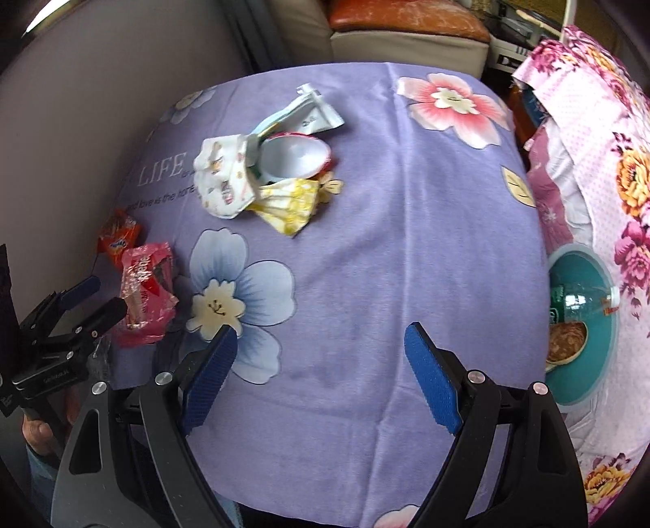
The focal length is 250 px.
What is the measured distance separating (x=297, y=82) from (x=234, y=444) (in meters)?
0.464

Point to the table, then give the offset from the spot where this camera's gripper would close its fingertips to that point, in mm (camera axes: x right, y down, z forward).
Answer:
(366, 264), offset (37, -35, 82)

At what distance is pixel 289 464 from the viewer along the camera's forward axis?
0.169m

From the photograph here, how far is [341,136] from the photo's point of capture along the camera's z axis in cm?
25.6

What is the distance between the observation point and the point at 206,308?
0.744 ft

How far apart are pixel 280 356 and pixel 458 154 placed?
265mm

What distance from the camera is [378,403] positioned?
0.175 m

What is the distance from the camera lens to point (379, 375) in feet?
0.596

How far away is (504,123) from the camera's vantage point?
0.734ft

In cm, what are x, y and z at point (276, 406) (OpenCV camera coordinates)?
(-3.9, 12.5, 18.8)

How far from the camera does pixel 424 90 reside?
25.3 cm

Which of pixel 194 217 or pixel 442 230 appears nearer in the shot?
pixel 442 230

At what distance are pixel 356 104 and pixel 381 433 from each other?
1.161 ft

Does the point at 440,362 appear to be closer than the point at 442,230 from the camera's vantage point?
Yes

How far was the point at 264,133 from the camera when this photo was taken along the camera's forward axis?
229mm

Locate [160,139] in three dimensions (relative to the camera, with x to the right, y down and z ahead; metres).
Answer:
(-0.282, -0.215, 0.332)

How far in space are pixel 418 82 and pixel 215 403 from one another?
0.456 m

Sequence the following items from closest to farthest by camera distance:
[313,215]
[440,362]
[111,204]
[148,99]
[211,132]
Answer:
1. [440,362]
2. [313,215]
3. [211,132]
4. [111,204]
5. [148,99]
